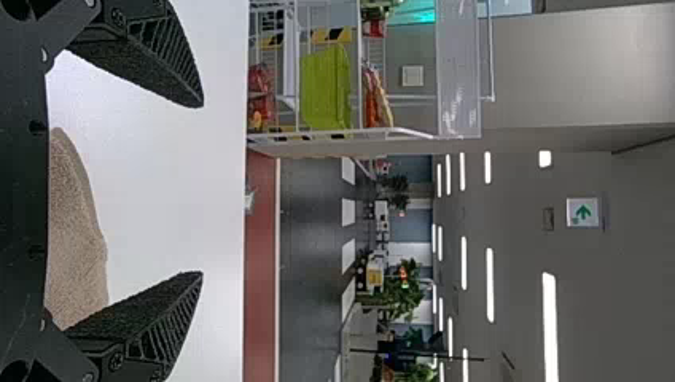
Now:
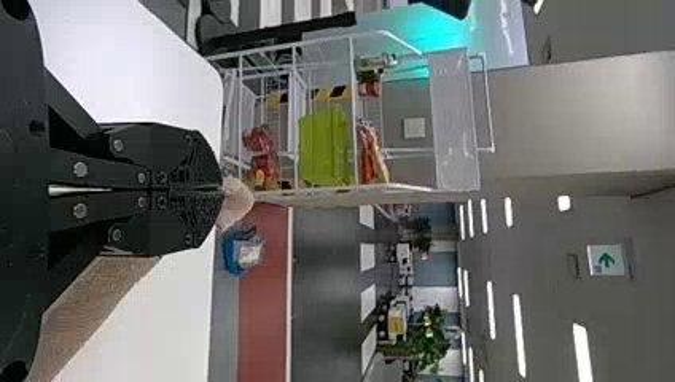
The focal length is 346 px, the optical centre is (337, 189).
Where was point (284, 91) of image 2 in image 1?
[279, 31]
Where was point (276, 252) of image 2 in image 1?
[265, 205]
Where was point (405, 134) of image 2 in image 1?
[402, 83]
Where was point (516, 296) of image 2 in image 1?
[490, 250]
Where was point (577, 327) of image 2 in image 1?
[546, 276]
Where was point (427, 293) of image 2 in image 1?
[402, 248]
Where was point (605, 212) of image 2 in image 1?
[585, 168]
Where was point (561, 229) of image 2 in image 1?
[539, 186]
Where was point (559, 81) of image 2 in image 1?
[561, 31]
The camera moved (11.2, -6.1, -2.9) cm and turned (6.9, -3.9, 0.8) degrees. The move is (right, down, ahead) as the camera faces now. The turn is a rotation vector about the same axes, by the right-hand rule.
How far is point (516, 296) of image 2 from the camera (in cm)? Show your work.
In image 1: (490, 250)
Lens distortion: small
With the camera's turn undone = (490, 250) rotated by (-6.9, 3.9, -0.8) degrees = (525, 295)
Parallax in x = 525 - 516 = 9 px, too small to triangulate
Depth by eye ~ 587.1 cm
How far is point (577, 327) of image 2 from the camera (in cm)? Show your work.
In image 1: (546, 276)
Lens distortion: small
With the camera's turn undone = (546, 276) rotated by (-6.9, 3.9, -0.8) degrees = (590, 324)
Parallax in x = 590 - 577 = 13 px
Pixels from centre = 590 - 337 = 253 px
Depth = (focal length * move right - pixels from centre * move ahead) / parallax = (346 * 11.2 - 253 * (-2.9)) / 13 = (3875.2 - (-733.7)) / 13 = 4608.9 / 13 = 354.5 cm
